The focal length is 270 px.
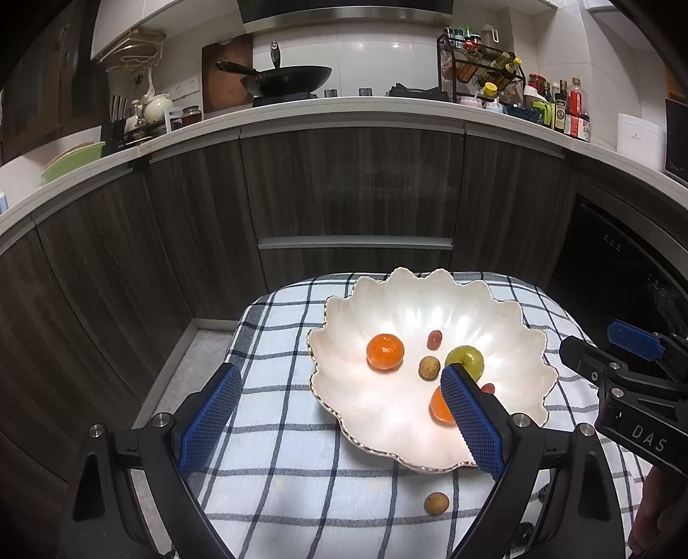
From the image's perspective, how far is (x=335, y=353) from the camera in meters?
0.299

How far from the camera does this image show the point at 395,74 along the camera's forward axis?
2.708 ft

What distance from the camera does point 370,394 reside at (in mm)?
282

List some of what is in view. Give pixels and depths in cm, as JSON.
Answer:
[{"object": "white scalloped bowl", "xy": [378, 422], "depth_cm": 25.1}, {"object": "longan", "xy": [436, 503], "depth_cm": 16.6}]

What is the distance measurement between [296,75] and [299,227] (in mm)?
509

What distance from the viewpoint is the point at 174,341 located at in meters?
0.870

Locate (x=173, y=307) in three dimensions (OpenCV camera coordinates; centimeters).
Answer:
(-64.2, 5.4, 86.3)

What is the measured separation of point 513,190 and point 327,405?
2.442ft

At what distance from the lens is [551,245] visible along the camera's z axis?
2.204 feet

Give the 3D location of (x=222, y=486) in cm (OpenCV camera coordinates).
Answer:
(-11.9, 19.3, 19.2)

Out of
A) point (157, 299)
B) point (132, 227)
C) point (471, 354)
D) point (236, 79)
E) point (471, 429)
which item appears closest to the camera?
point (471, 429)

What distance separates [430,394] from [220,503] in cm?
25.8

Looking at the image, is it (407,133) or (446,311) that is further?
(407,133)

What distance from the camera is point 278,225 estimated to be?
73.6 cm

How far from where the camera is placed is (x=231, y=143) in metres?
0.585

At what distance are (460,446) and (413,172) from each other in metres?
0.618

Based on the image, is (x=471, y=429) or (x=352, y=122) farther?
(x=352, y=122)

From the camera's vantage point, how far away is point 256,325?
382 millimetres
